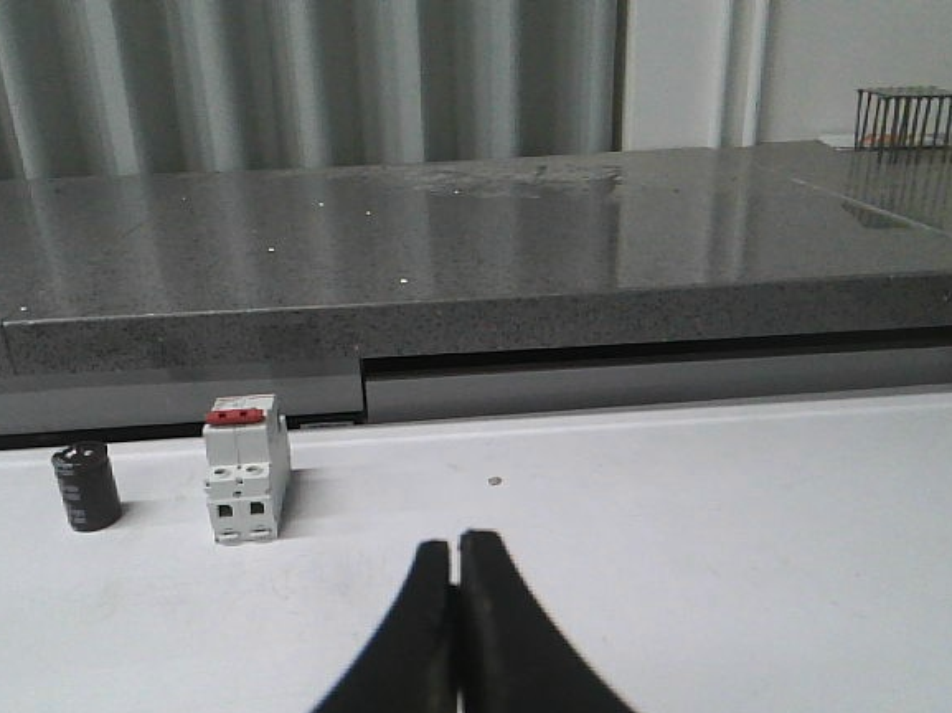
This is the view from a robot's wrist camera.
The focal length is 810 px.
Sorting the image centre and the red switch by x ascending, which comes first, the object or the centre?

the object

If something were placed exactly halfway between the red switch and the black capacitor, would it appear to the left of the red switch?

yes

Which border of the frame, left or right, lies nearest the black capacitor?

left

